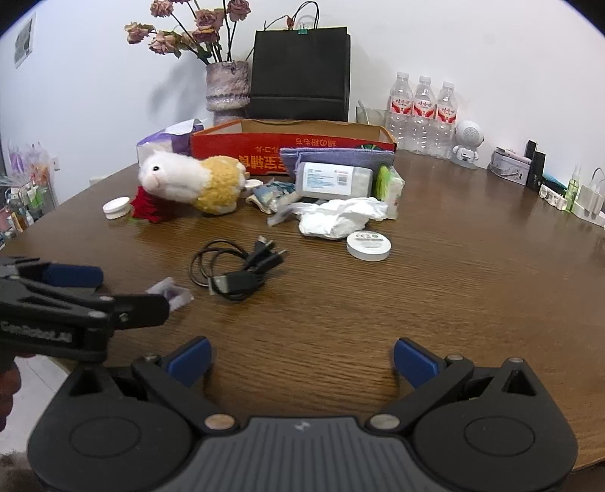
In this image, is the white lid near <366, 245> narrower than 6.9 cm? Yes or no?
yes

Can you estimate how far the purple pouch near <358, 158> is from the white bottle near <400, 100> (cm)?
approx. 45.4 cm

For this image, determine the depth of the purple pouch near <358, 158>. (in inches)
approx. 12.4 in

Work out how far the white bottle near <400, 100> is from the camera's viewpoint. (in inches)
approx. 23.4 in

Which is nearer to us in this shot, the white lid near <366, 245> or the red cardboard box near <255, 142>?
the white lid

